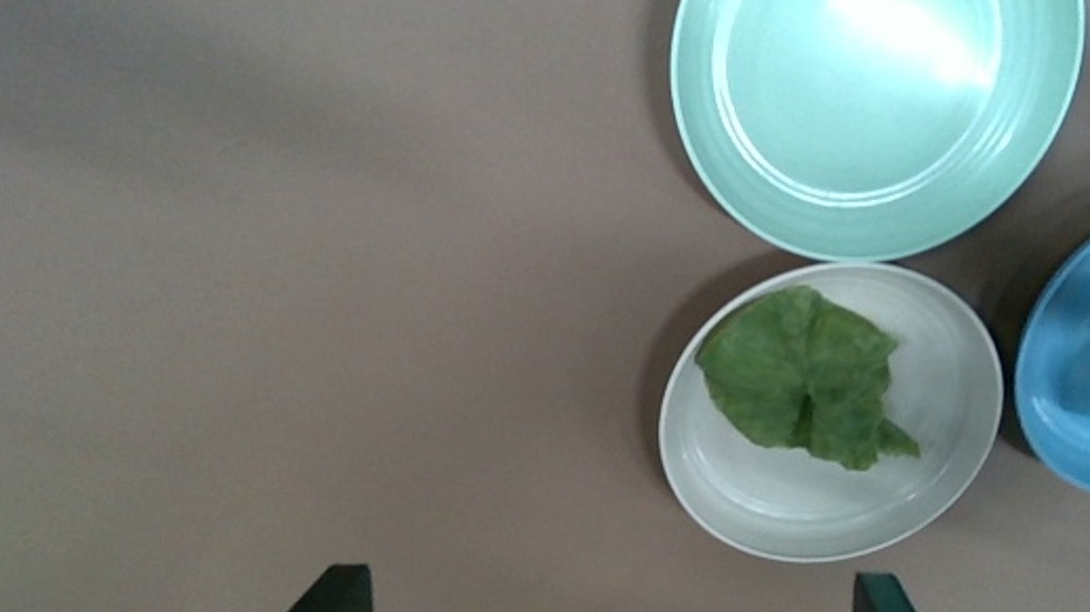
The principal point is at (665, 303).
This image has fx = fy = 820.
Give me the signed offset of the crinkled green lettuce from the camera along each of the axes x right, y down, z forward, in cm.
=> (7.1, 3.4, 44.4)
